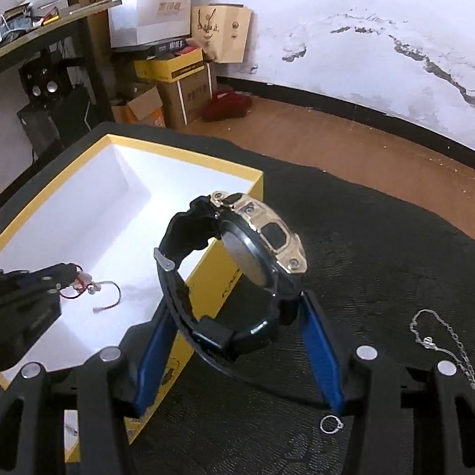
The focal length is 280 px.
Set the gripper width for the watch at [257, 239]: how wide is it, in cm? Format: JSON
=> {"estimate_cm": 5.7}
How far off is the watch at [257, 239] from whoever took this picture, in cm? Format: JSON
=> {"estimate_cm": 10.1}
